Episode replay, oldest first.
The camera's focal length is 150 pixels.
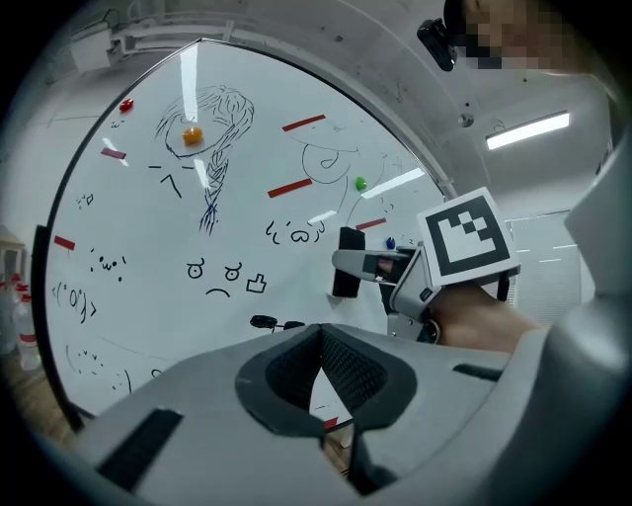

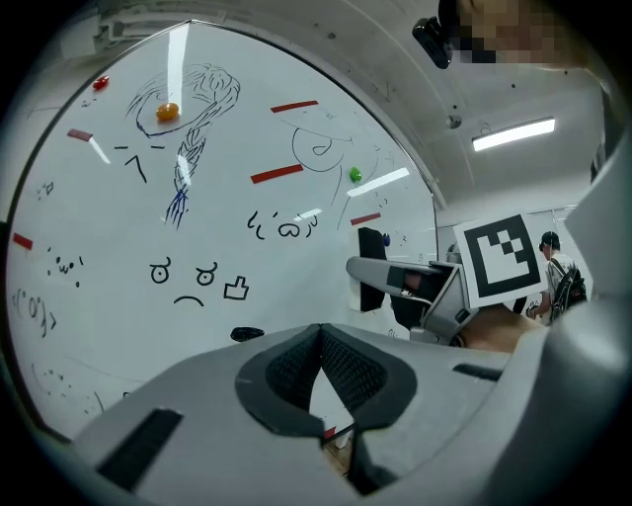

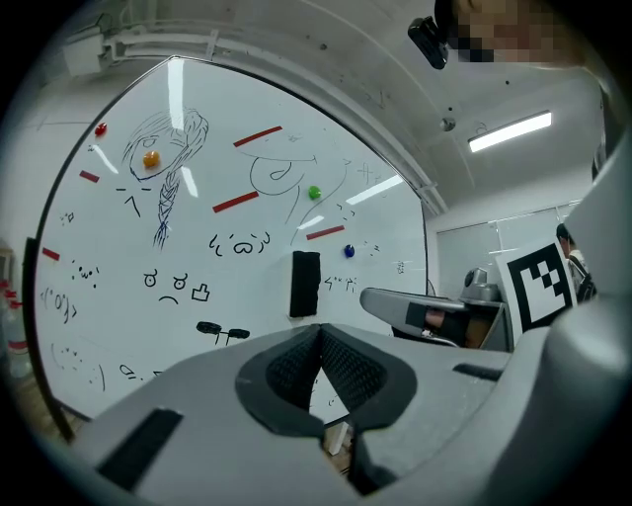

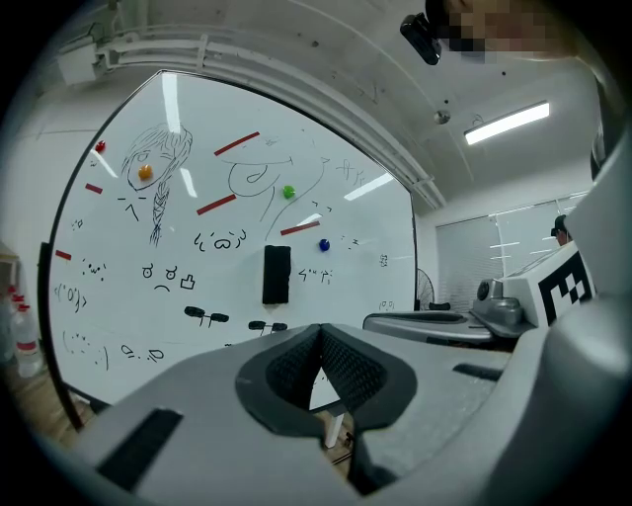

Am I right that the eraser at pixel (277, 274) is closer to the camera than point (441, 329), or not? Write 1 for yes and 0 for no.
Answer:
0
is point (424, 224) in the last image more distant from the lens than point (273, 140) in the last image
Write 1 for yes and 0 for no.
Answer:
1
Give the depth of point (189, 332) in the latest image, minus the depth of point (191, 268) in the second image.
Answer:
7.8 centimeters
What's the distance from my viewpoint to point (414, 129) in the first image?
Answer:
roughly 122.2 centimeters
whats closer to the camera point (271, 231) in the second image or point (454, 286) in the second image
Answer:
point (454, 286) in the second image
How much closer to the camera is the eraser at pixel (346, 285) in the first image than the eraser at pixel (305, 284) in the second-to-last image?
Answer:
4.9 centimeters
